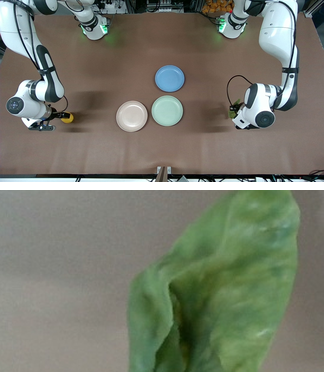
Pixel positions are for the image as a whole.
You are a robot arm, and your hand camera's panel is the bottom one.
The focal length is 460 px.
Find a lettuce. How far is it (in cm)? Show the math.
Pixel: (218, 298)
Edge pixels: (144, 270), (274, 333)
Size in the image = sqrt((274 - 144)**2 + (333 - 270)**2) = 144 px
Actual size ~ 4.9 cm
Depth = focal length * actual size / size in the image = 460 * 4.9 / 144 = 15.7 cm
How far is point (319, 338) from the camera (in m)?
0.239
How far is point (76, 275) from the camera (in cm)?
24.4
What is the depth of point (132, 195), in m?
0.215
